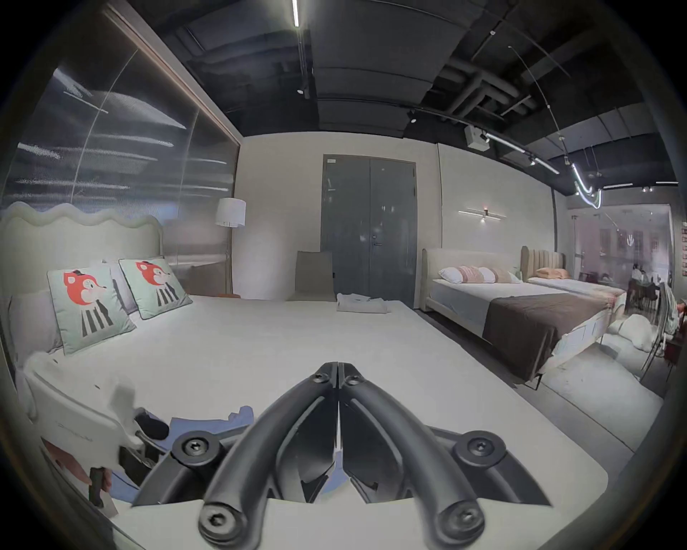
| distance from camera to the spot at x=363, y=274 | 2.99 metres |
| d(the spot at x=297, y=225, the spot at x=294, y=111) | 2.02 metres |
| depth reading for the spot at x=414, y=437 | 0.05 metres |
| nearer the camera, the spot at x=452, y=328 or the spot at x=297, y=225 | the spot at x=452, y=328 |
| the spot at x=320, y=266 range from camera | 2.05 metres |
| camera range to the spot at x=476, y=136 | 2.61 metres |
